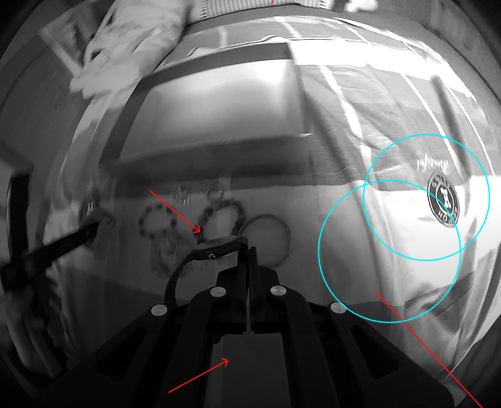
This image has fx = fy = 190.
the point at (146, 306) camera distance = 200mm
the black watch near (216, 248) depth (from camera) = 108mm
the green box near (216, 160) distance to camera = 197mm
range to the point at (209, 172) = 222mm
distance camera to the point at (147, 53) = 369mm
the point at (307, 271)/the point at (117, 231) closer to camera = the point at (307, 271)
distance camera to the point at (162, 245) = 223mm
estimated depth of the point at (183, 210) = 233mm
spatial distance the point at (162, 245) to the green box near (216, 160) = 125mm
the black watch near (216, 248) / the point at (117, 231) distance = 227mm
